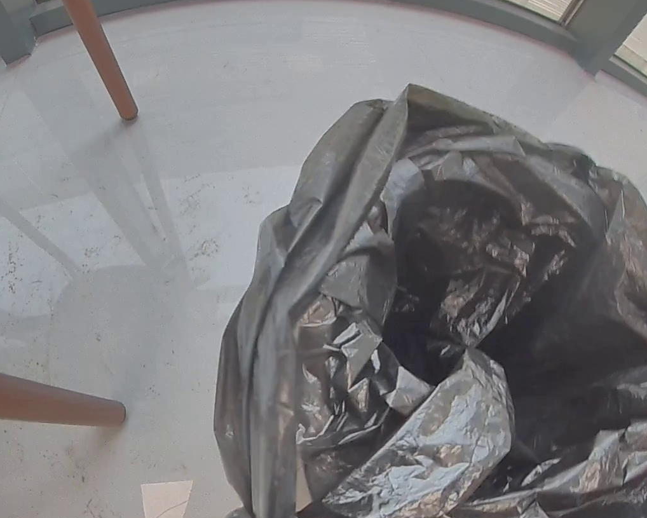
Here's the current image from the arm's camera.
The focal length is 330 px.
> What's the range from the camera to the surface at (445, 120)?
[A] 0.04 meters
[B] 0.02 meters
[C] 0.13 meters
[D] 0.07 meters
C
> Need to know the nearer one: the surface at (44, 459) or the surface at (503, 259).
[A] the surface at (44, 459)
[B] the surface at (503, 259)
B
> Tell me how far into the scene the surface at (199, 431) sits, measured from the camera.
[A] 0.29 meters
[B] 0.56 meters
A
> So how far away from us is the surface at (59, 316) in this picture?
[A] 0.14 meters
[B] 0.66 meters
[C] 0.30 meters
C
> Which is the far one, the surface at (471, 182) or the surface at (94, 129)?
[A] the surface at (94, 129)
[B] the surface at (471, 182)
A
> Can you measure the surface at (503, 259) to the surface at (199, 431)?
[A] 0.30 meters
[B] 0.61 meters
A
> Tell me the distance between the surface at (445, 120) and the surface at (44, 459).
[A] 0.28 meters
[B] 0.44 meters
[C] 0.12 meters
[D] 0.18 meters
B
